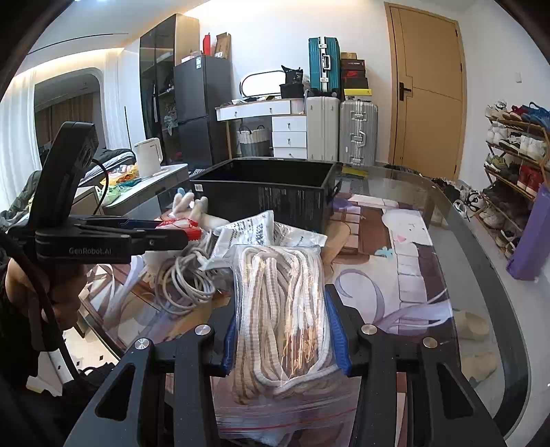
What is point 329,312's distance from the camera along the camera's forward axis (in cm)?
9.6

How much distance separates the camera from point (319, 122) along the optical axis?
5.550 ft

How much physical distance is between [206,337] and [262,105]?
2157 millimetres

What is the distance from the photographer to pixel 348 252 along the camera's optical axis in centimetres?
23.9

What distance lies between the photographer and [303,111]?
173.1 cm

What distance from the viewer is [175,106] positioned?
204.1 centimetres

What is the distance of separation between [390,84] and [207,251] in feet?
8.034

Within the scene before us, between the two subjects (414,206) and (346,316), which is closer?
(346,316)

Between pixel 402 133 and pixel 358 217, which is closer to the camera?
pixel 358 217

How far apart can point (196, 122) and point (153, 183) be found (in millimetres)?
1567

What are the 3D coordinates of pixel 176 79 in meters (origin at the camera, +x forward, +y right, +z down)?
(1.744, -1.307, -1.910)

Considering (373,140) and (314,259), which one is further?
(373,140)

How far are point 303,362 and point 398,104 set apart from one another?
97.87 inches

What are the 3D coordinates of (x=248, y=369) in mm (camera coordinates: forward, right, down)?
(82, -17, 60)

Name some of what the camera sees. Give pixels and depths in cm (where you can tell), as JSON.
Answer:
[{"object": "grey cable coil", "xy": [182, 279]}, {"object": "shoe rack", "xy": [516, 155]}, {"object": "purple bag", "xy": [529, 240]}, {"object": "glass table", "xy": [463, 240]}, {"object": "white kettle", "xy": [148, 162], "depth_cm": 97.8}]

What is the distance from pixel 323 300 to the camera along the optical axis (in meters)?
0.110

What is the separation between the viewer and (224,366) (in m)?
0.062

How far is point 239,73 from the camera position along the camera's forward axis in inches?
77.00
